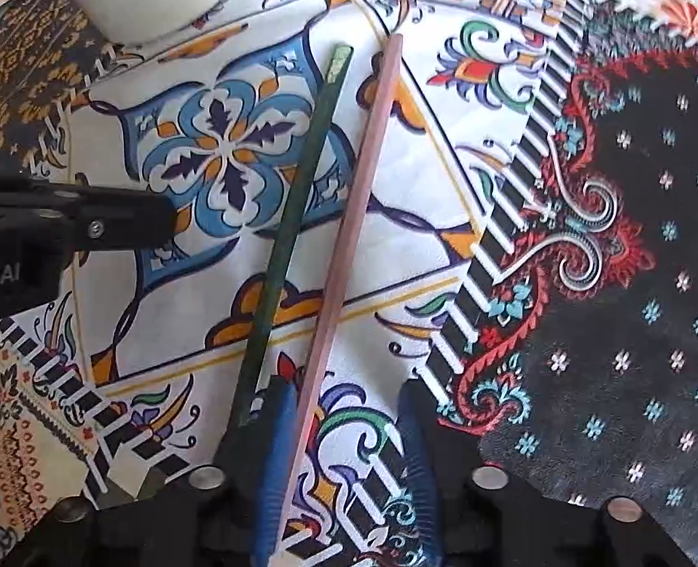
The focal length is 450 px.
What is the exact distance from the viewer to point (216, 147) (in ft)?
0.53

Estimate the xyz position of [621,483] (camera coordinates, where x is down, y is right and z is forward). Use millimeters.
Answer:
(63, 86, 113)

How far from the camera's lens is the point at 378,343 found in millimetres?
135

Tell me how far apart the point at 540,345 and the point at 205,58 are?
17.6cm

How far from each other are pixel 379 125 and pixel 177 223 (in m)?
0.08

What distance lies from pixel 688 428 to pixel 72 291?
0.23 meters

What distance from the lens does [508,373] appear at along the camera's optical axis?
0.416 ft

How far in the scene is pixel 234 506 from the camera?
0.07m

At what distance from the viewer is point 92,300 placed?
0.15 metres

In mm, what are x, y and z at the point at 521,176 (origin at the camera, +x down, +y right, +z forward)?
(-37, 59, 143)

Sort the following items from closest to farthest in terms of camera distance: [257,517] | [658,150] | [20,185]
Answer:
1. [257,517]
2. [20,185]
3. [658,150]

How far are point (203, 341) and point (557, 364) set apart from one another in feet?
0.37

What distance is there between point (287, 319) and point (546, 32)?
159 millimetres

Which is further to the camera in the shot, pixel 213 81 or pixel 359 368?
pixel 213 81

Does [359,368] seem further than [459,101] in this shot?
No

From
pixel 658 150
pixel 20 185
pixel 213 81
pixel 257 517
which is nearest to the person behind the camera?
pixel 257 517

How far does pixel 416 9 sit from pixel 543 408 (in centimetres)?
16.5

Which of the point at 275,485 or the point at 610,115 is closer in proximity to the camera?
the point at 275,485

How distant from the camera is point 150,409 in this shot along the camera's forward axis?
0.14m

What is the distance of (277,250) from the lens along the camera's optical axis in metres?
0.14

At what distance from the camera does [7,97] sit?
7.66 inches

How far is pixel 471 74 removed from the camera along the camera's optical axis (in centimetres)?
15.7

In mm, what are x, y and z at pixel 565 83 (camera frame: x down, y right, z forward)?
(-79, 86, 152)
